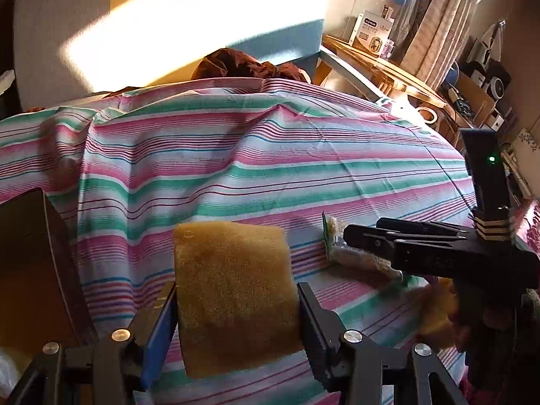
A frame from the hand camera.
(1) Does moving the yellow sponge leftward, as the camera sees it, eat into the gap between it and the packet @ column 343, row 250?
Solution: No
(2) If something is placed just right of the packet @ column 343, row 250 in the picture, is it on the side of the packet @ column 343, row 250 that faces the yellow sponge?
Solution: No
